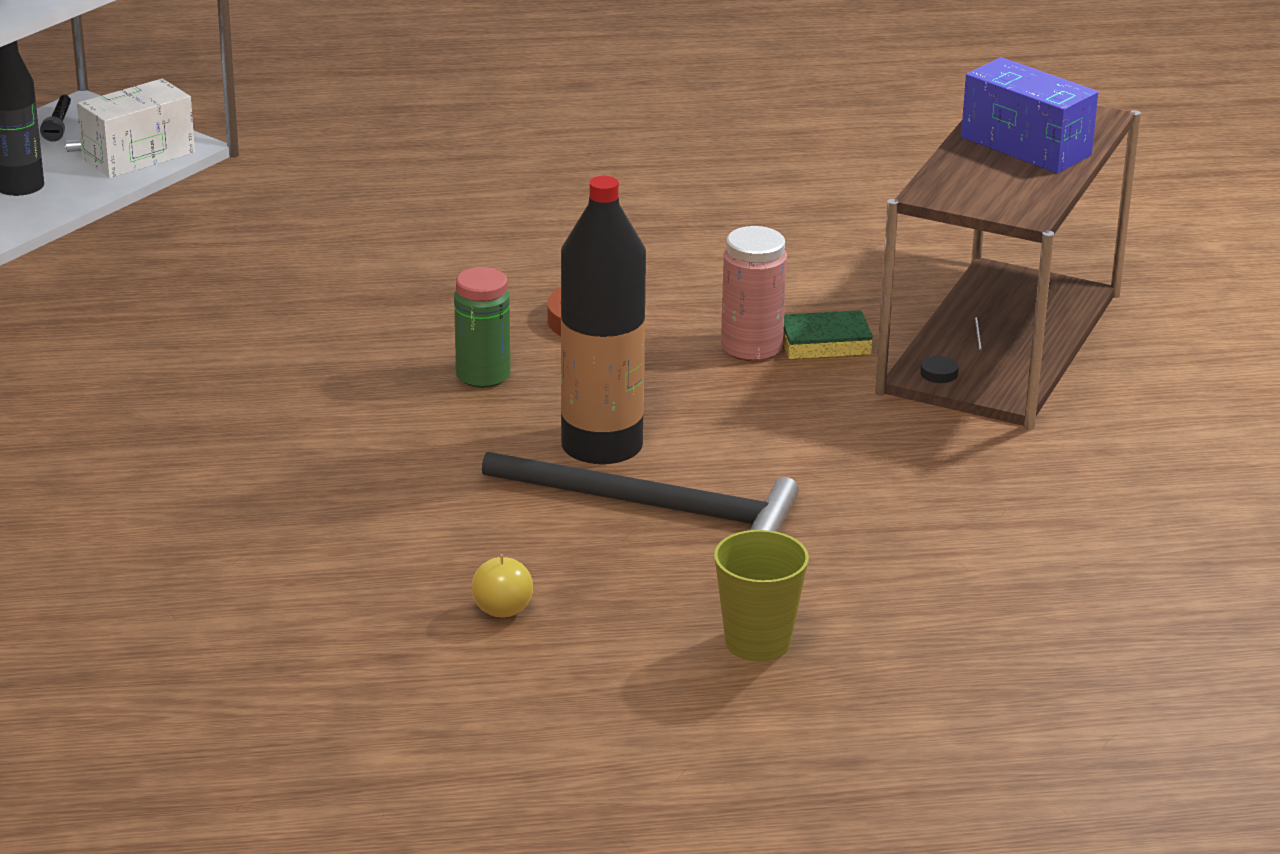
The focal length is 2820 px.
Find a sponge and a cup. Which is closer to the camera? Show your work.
Sponge: pixel (826, 335), depth ≈ 319.0 cm
Cup: pixel (760, 591), depth ≈ 263.6 cm
Compare the depths: 263.6 < 319.0
Answer: cup
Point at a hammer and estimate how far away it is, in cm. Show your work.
Location: (649, 491)
Endpoints: (525, 482), (791, 505)
Span in pixels = √((791 - 525)² + (505 - 482)²) = 267 px
Physical span ≈ 28.3 cm
Distance from the camera = focal length × physical span / span in pixels = 2820 × 28.3 / 267 = 298.9 cm
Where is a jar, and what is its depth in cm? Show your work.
Location: (482, 327)
Endpoints: (481, 267), (483, 387)
Span in pixels = √((483 - 481)² + (387 - 267)²) = 120 px
Physical span ≈ 13.4 cm
Distance from the camera = focal length × physical span / span in pixels = 2820 × 13.4 / 120 = 314.9 cm
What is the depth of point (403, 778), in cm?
253.0
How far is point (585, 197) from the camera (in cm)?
354.1
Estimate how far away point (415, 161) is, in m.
3.624
